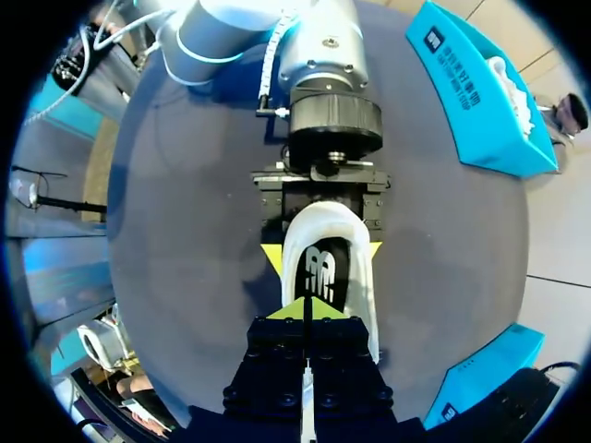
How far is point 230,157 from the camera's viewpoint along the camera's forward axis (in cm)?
22.8

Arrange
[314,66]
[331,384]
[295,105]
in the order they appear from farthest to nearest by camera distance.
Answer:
[314,66]
[295,105]
[331,384]

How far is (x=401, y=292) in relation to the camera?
0.778 feet

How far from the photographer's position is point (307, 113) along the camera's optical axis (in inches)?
4.08

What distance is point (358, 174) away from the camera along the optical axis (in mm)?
171

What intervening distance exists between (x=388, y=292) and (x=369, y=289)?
4.75 inches

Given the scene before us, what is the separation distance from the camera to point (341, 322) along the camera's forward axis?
0.085 metres

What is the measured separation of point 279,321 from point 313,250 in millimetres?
104

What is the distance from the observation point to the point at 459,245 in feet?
0.801

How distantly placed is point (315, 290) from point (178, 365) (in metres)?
0.294

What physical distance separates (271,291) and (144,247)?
8.32 inches

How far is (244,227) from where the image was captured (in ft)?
0.747

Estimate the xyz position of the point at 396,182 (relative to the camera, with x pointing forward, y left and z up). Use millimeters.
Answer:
(239, -118, 60)

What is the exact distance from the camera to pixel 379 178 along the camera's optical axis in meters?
0.174

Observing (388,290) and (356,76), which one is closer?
(356,76)

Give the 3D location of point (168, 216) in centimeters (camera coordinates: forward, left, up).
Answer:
(22.1, 19.7, 1.5)

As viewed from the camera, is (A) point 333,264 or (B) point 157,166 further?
(B) point 157,166
